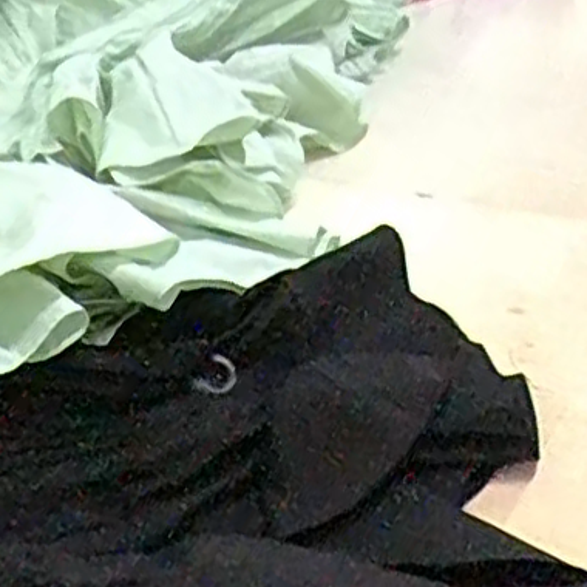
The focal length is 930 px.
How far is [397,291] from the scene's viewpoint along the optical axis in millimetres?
625

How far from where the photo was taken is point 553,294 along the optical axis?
25.48 inches

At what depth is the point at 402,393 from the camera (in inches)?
20.79

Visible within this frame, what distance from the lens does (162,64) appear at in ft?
2.649

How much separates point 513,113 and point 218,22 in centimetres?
55.8

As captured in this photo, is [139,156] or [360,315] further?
[139,156]

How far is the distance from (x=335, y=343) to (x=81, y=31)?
1.987ft

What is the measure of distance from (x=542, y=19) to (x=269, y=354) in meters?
1.060

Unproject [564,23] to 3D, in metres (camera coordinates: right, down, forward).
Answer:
(0.424, -0.420, 1.422)

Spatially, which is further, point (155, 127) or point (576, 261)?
point (155, 127)

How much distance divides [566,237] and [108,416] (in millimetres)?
369

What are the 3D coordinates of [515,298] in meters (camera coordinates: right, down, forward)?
(0.156, 0.004, 0.654)

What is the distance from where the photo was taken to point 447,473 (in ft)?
1.643

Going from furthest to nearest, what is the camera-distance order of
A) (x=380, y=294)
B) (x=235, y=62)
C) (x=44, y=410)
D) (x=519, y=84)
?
(x=519, y=84) → (x=235, y=62) → (x=380, y=294) → (x=44, y=410)

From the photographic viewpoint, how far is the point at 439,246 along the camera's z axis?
0.705 m

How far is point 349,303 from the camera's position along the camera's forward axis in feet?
1.951

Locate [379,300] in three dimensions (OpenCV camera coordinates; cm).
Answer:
(5.6, 0.4, 60.6)

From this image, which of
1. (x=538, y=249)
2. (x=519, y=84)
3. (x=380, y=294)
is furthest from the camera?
(x=519, y=84)

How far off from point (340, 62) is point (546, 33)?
1.602 feet

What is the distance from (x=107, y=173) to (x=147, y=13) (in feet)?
1.136

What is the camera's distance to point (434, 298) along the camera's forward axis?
0.656 metres

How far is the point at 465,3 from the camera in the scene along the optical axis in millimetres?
1441
